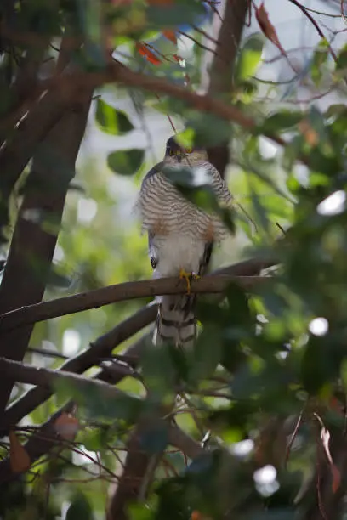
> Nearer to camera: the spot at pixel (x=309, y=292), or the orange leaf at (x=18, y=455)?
Looks like the spot at pixel (x=309, y=292).
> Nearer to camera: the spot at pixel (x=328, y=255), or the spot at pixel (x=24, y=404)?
Looks like the spot at pixel (x=328, y=255).
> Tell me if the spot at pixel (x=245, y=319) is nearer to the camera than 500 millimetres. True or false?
false
